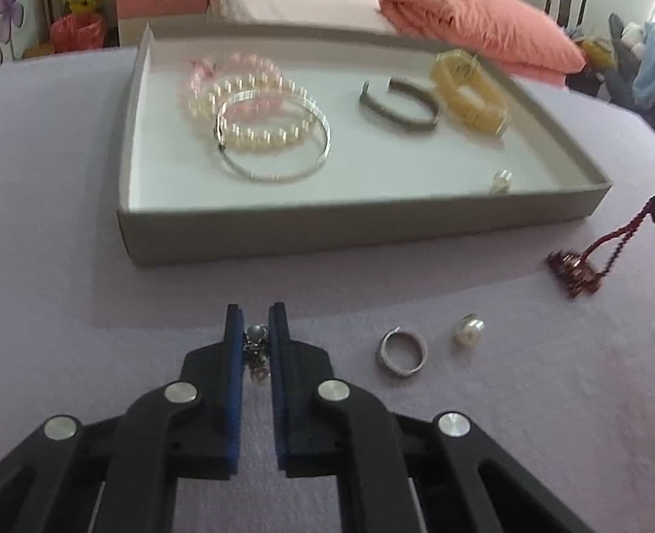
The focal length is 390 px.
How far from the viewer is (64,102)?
0.215 metres

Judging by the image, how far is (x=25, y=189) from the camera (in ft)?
0.545

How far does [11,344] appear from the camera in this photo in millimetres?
122

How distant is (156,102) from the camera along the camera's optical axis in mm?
226

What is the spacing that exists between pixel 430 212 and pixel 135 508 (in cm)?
17.2

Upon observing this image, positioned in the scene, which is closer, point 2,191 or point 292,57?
point 2,191

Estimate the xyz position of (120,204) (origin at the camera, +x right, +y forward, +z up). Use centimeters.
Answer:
(-7.9, 13.3, 2.3)

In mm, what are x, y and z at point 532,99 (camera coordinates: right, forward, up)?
(196, 301, 142)

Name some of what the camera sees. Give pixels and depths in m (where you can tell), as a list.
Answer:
- grey cuff (400, 104)
- small grey pearl ornament (255, 334)
- silver bangle (276, 170)
- grey tray (320, 232): 0.174 m
- silver ring (403, 353)
- yellow watch (470, 92)

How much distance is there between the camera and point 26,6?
41.52 inches

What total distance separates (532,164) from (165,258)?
0.286 metres

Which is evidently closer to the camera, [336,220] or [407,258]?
[336,220]

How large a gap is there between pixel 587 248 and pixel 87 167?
0.339 meters

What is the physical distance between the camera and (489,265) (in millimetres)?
210

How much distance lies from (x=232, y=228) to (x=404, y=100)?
0.693ft

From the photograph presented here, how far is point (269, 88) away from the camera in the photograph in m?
0.243

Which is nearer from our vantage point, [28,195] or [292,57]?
[28,195]

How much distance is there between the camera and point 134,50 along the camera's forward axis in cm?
27.4
